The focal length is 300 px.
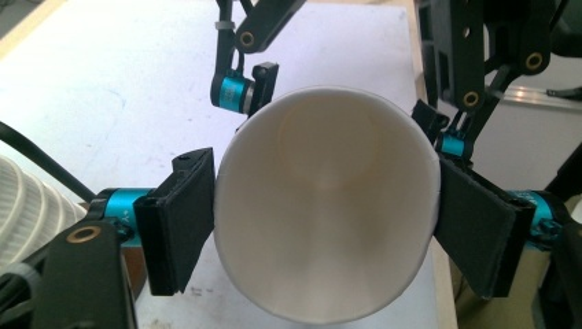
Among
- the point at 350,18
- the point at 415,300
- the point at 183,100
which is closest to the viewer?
the point at 415,300

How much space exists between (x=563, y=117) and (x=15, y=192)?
143.9 centimetres

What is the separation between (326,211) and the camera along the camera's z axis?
0.372 ft

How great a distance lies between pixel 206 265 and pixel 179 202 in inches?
6.46

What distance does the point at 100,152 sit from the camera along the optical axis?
0.282m

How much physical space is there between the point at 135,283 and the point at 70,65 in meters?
0.302

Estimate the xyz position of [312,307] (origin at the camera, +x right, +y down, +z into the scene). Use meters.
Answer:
(0.007, 0.045, 0.093)

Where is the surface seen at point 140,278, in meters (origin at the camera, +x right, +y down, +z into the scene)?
(-0.107, 0.082, 0.210)

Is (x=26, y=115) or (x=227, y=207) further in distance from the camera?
(x=26, y=115)

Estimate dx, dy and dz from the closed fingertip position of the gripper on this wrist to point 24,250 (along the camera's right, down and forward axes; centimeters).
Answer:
(-14.0, 3.5, 3.0)

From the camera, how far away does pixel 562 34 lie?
26.2cm

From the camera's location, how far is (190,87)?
12.85 inches

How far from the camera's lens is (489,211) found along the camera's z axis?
0.066 meters

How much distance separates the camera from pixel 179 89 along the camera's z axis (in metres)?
0.325

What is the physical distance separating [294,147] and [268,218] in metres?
0.031

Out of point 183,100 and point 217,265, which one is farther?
point 183,100

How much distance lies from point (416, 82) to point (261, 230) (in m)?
0.276

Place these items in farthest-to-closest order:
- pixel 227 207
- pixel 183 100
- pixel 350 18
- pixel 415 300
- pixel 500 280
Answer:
pixel 350 18, pixel 183 100, pixel 415 300, pixel 227 207, pixel 500 280

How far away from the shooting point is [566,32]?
259 mm

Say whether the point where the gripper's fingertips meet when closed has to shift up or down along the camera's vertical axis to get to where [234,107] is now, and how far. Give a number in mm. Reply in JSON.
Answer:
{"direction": "up", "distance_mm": 31}

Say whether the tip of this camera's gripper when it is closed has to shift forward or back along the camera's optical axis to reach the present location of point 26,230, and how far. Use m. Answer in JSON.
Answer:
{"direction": "forward", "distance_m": 0.031}

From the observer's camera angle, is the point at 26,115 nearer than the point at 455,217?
No

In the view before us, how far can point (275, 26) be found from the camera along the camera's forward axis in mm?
107

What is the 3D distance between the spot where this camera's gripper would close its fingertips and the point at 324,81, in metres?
0.228

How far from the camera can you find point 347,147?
116 millimetres

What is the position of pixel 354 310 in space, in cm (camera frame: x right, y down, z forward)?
(2.0, 4.5, 9.1)

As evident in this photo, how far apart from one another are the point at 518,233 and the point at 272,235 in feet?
0.222
